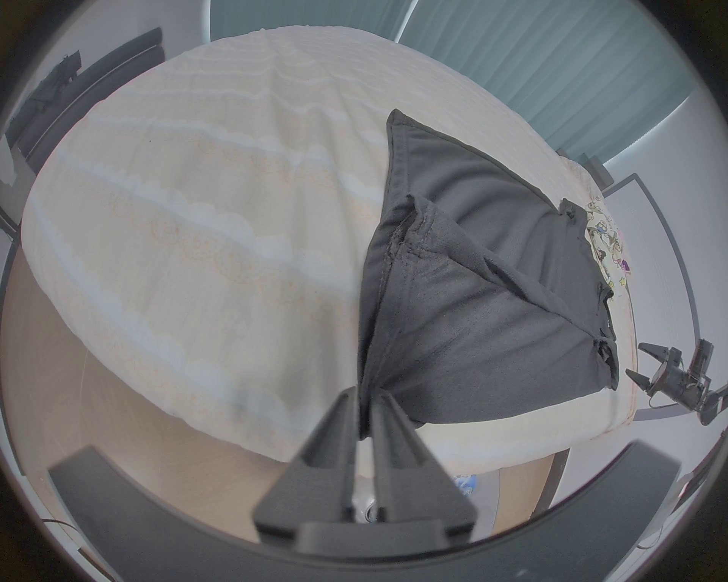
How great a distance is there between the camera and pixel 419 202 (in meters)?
0.11

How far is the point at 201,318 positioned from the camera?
0.08 metres

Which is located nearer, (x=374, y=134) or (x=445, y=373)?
(x=445, y=373)

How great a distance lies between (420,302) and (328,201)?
0.285 feet

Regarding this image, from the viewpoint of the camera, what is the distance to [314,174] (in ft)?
0.41

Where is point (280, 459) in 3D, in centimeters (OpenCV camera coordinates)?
(-4.6, 9.4, 8.4)

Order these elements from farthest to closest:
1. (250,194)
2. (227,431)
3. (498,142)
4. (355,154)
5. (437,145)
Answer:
(498,142), (437,145), (355,154), (250,194), (227,431)

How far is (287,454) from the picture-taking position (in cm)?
8.5

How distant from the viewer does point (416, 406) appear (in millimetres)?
103

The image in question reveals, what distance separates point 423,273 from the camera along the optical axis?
11.7 centimetres

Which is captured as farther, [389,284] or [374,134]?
[374,134]

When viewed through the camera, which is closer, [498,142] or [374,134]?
[374,134]

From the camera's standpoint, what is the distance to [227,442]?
78mm

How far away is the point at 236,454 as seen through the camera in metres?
0.08

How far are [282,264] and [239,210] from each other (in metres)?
0.05

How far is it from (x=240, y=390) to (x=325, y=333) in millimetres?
53

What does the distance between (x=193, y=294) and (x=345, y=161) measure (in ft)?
0.46

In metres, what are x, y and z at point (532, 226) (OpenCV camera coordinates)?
(0.215, -0.083, 0.197)

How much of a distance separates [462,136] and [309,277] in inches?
12.26

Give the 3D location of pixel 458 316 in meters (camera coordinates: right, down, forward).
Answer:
(0.061, 0.017, 0.119)

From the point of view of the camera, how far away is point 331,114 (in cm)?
14.9

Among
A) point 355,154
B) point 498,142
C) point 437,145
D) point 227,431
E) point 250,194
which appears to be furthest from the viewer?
point 498,142

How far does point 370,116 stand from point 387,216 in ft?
0.52
